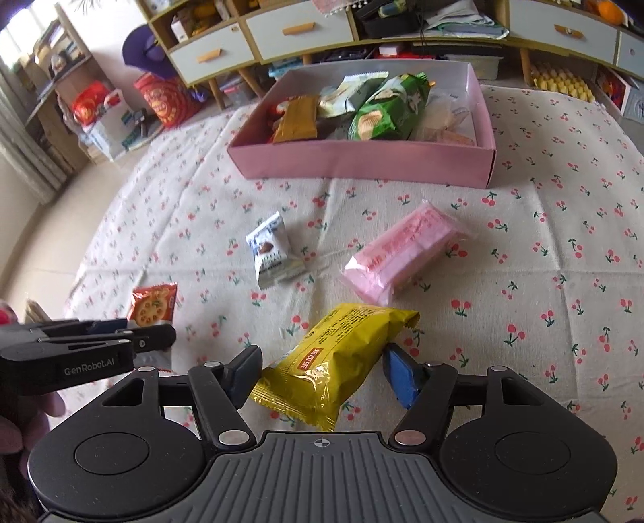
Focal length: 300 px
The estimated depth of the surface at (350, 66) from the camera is 0.328 m.
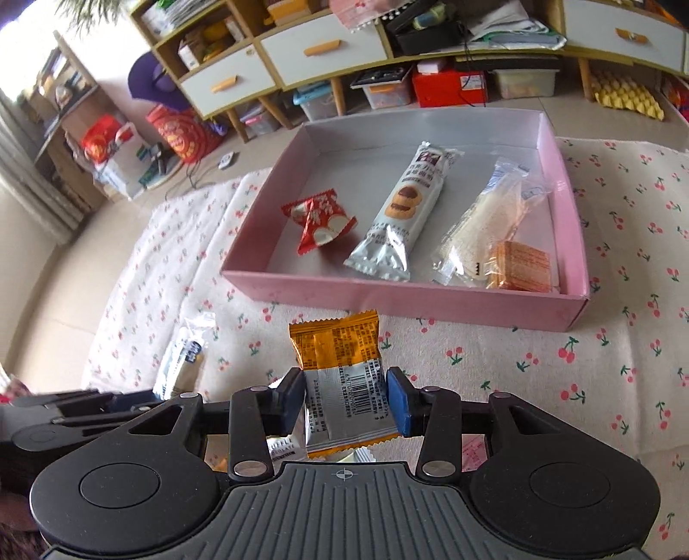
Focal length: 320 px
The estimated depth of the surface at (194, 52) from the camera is 0.809 m.
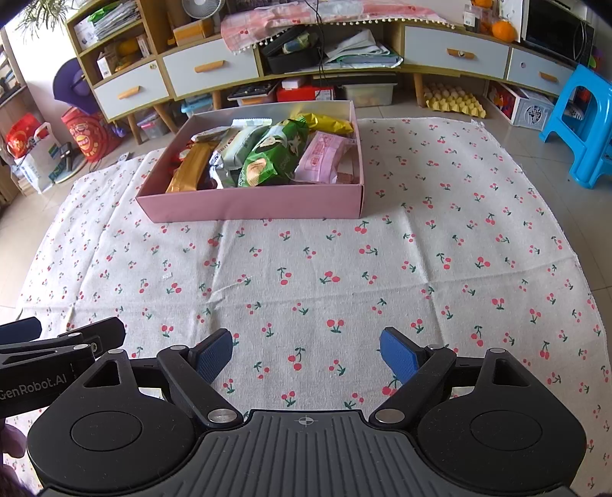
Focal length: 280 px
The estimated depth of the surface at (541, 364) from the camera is 0.173 m.
